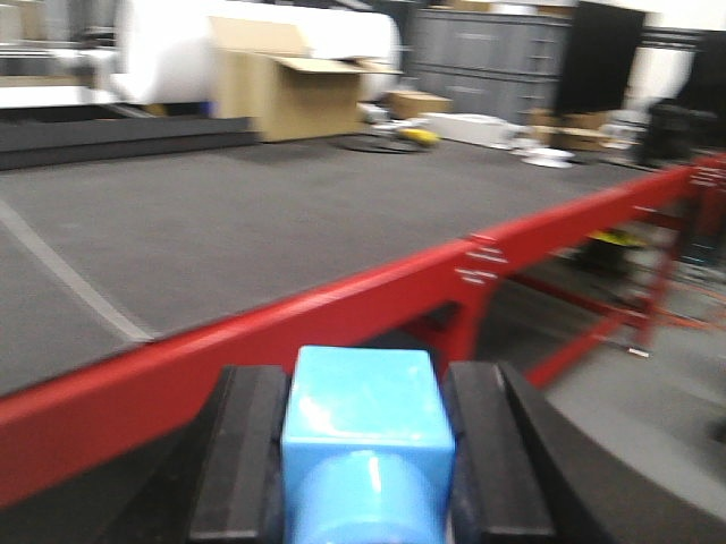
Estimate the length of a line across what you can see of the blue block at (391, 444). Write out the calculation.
Real span ≈ 2.9 cm
Edges: (281, 444), (454, 444)
Span in pixels = 454 − 281 = 173 px
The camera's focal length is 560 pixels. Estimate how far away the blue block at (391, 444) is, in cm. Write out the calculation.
Distance = focal length × real span / span in pixels = 560 × 2.9 / 173 = 9.4 cm
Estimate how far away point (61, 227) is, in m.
0.975
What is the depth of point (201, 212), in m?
1.095
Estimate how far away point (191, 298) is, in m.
0.764
